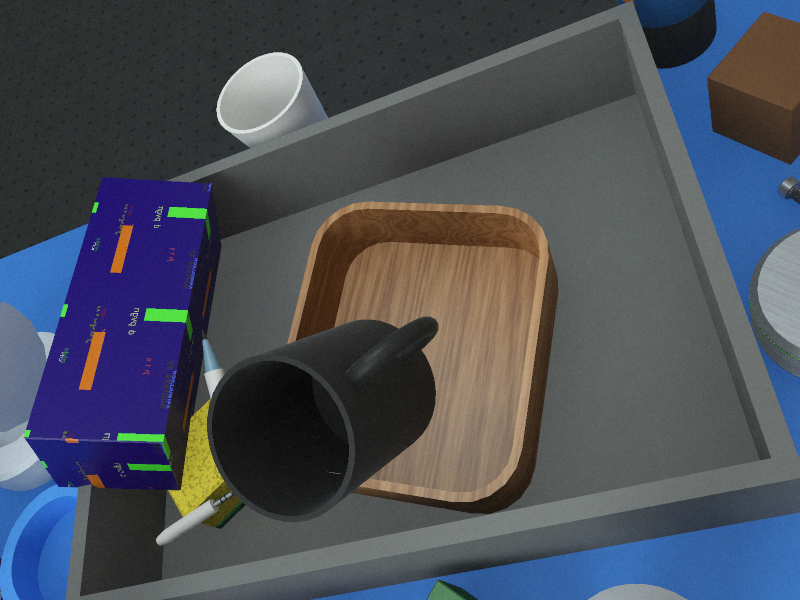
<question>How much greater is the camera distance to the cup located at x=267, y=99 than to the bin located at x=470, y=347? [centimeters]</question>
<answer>13.8</answer>
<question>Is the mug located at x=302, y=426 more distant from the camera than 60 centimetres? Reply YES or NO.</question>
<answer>NO</answer>
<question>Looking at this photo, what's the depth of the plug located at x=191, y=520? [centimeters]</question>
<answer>47.4</answer>
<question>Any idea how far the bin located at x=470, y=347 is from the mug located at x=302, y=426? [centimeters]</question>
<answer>11.2</answer>
